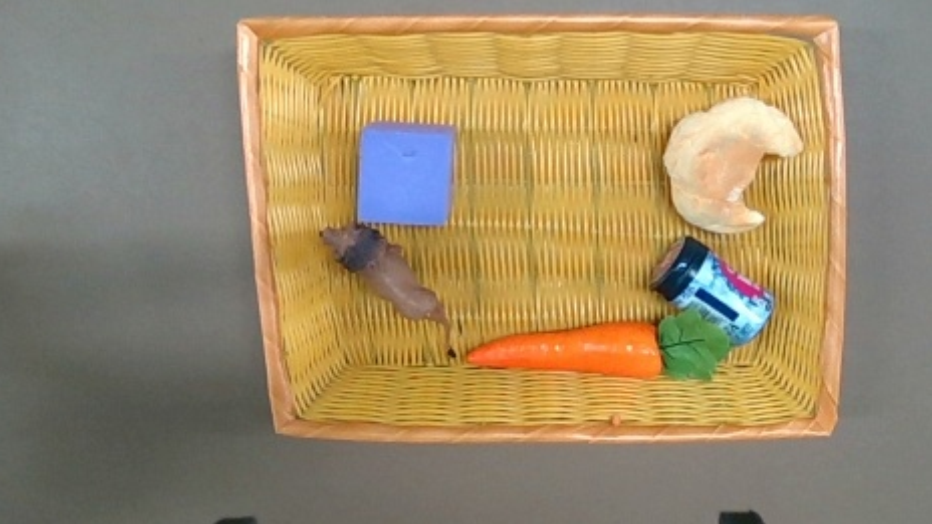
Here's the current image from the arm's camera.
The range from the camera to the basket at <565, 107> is 0.559 metres.
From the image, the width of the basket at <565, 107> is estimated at 0.392 metres.
